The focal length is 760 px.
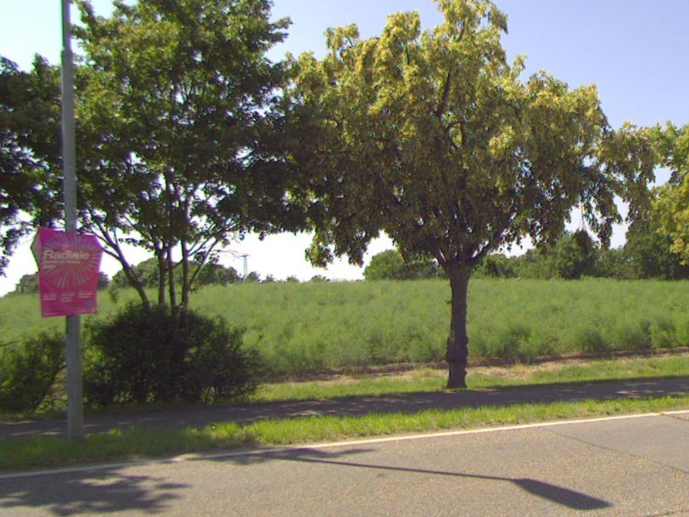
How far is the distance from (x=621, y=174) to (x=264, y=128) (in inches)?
291

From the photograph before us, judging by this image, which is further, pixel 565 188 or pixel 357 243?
pixel 565 188

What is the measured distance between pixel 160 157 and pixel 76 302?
690 centimetres

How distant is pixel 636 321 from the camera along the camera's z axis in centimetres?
2750

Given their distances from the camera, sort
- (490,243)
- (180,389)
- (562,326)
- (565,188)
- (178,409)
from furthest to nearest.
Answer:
1. (562,326)
2. (490,243)
3. (565,188)
4. (180,389)
5. (178,409)

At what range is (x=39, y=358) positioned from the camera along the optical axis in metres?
13.3

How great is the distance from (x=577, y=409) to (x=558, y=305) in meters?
23.6

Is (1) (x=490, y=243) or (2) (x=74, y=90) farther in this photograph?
(1) (x=490, y=243)

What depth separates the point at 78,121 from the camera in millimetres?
11232

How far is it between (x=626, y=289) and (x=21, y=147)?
106 ft

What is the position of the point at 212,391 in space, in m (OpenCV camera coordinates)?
(-2.26, 2.24, 13.71)

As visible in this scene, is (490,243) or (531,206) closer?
(531,206)

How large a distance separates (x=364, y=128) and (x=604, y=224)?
623cm

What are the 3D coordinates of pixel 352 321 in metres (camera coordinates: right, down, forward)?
(0.34, 2.14, 27.02)

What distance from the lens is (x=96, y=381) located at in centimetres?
1248

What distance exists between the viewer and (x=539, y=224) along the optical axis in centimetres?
1445

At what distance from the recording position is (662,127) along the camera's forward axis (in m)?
19.4

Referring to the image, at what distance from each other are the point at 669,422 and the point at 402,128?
6.46 m

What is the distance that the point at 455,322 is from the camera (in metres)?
15.6

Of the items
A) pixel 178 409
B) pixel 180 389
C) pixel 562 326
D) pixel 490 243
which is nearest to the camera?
pixel 178 409

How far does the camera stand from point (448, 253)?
50.2ft

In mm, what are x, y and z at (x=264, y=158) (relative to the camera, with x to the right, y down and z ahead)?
(-1227, -1544, 12532)

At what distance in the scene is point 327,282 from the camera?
2022 inches
